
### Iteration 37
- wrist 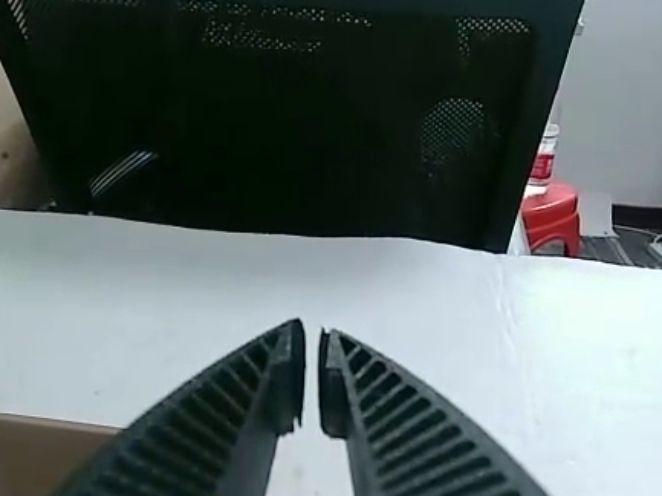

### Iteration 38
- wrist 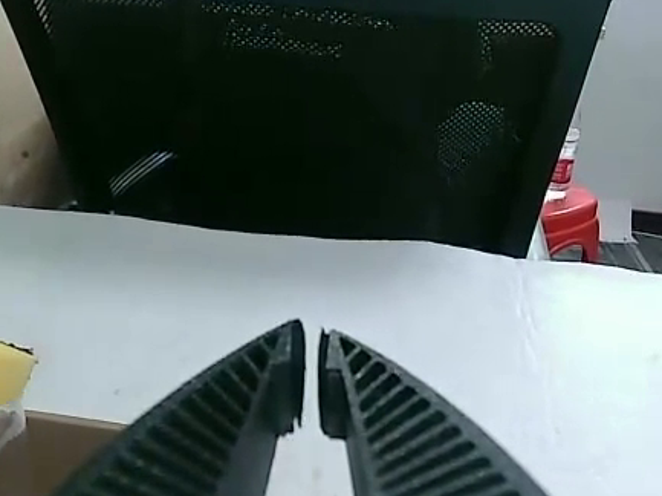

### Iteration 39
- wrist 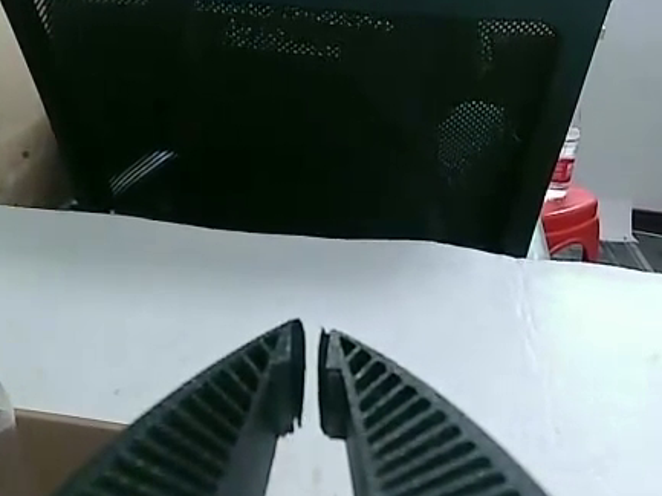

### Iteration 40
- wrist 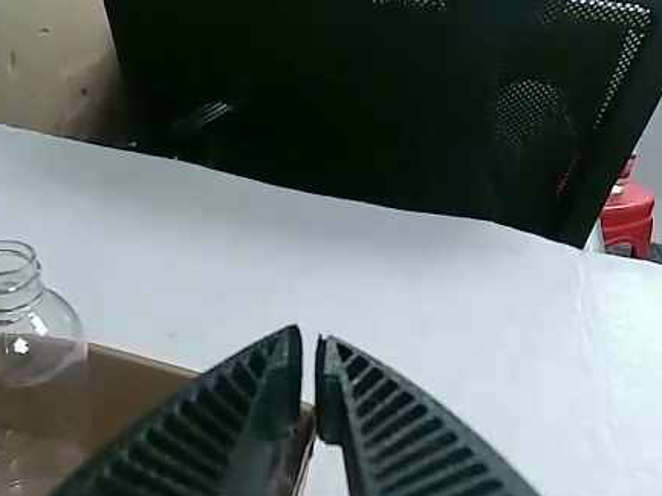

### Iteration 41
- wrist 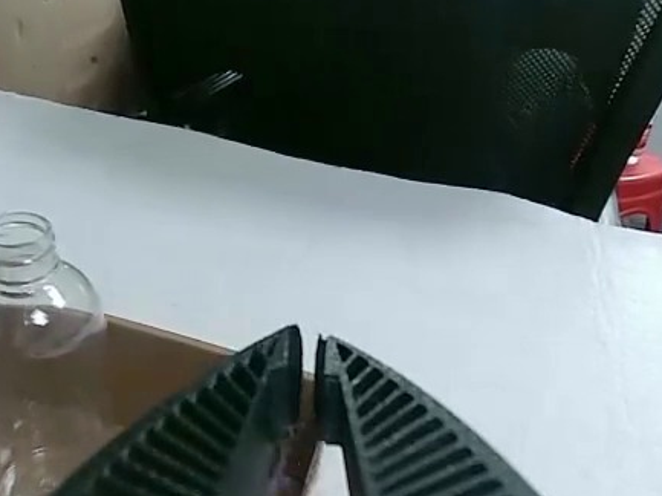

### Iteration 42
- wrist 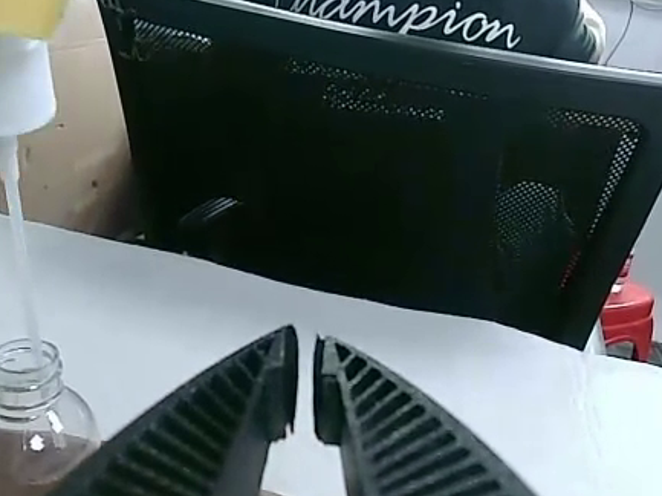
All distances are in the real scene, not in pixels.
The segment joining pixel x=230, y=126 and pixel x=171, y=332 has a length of 20.1 cm.
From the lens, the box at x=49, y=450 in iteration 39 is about 24.7 cm away.
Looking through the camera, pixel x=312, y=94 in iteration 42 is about 49.3 cm away.
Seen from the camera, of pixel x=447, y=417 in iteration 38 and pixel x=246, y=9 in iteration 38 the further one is pixel x=246, y=9 in iteration 38.
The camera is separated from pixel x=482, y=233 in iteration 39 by 61.3 cm.
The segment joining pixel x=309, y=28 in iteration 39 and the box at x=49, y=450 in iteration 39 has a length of 31.8 cm.
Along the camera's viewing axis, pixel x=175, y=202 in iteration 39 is 61.9 cm out.
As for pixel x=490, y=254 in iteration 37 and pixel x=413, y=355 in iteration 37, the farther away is pixel x=490, y=254 in iteration 37.
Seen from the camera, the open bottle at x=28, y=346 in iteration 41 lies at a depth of 19.0 cm.
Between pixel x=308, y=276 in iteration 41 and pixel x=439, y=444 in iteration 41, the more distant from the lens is pixel x=308, y=276 in iteration 41.
